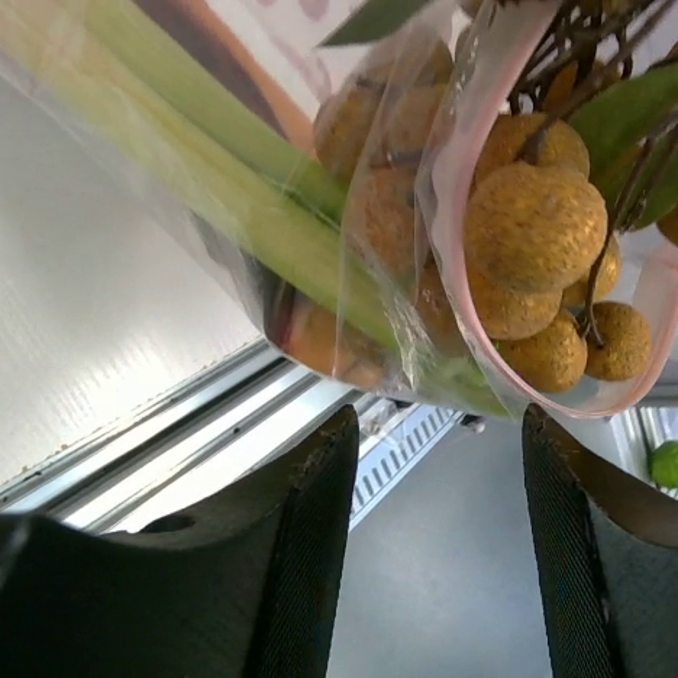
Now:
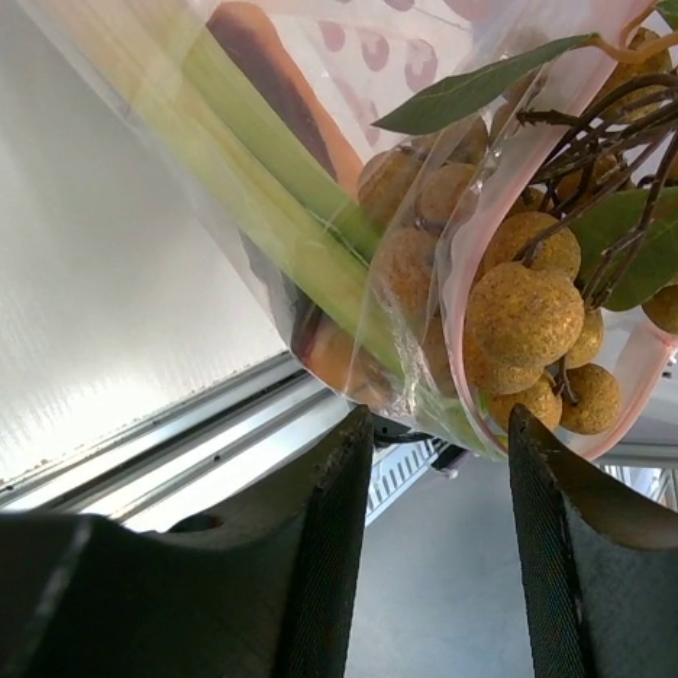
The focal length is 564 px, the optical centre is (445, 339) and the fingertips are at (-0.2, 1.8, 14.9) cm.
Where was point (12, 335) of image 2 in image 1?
[16, 326]
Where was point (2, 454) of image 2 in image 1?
[23, 442]
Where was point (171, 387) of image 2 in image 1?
[180, 365]
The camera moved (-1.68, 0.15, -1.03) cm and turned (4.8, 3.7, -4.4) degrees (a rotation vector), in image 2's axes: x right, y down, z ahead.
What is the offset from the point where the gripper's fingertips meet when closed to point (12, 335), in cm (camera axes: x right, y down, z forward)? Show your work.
Same point in image 1: (16, 326)
Lens distortion: small
With the camera's turn undone = (16, 326) rotated by (-4.8, -3.7, 4.4) degrees = (-44, 338)
Disparity in x = -44 - 12 = -56 px
Pixels from centre = -44 - 445 = -489 px
Depth = (focal length * move right - pixels from centre * move ahead) / disparity = (564 * (-1.68) - (-489) * (-1.03)) / (-56) = (-947.52 - 503.67) / (-56) = -1451.19 / (-56) = 25.9 cm
Right of the camera ~ -20.2 cm
Down from the camera ~ -0.1 cm
From the fingertips = (right, down, depth) - fingertips = (-20.2, -0.1, 25.9) - (-0.2, 1.8, 14.9) = (-20.0, -1.9, 11.0) cm
Would closing now pinch that exact spot? no
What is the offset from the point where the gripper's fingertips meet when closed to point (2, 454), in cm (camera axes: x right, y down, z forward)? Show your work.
Same point in image 1: (23, 442)
Lens distortion: small
With the camera's turn undone = (23, 442) rotated by (-4.8, -3.7, 4.4) degrees = (-54, 462)
Disparity in x = -54 - 2 = -56 px
Pixels from centre = -54 - 445 = -499 px
Depth = (focal length * move right - pixels from centre * move ahead) / disparity = (564 * (-1.68) - (-499) * (-1.03)) / (-56) = (-947.52 - 513.97) / (-56) = -1461.49 / (-56) = 26.1 cm
Right of the camera ~ -20.8 cm
Down from the camera ~ 5.5 cm
From the fingertips = (right, down, depth) - fingertips = (-20.8, 5.5, 26.1) - (-0.2, 1.8, 14.9) = (-20.6, 3.7, 11.2) cm
Would closing now pinch that exact spot? no
